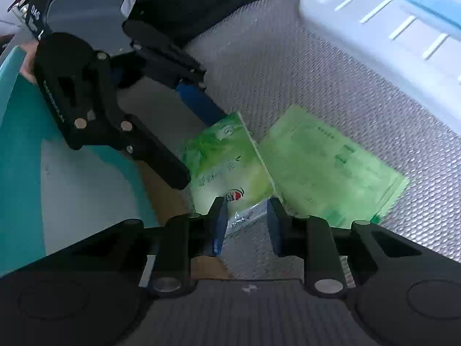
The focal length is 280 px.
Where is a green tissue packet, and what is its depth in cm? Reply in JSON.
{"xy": [228, 163], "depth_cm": 18.0}
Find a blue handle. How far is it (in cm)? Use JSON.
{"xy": [452, 16], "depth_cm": 16.8}
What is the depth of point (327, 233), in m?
0.083
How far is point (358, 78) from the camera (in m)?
0.197
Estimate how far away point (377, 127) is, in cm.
17.3
